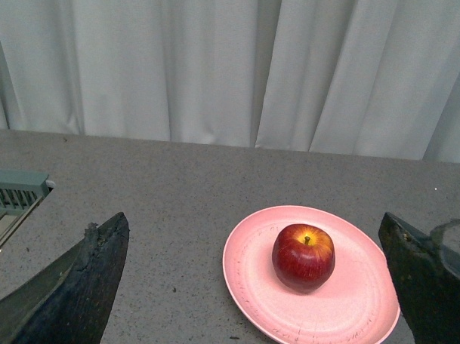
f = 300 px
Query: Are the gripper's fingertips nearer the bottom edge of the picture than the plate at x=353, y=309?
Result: no
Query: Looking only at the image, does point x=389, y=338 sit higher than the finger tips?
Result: no
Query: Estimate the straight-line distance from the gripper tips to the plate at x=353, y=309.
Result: about 34.6 cm
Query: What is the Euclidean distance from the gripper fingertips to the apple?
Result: about 28.1 cm
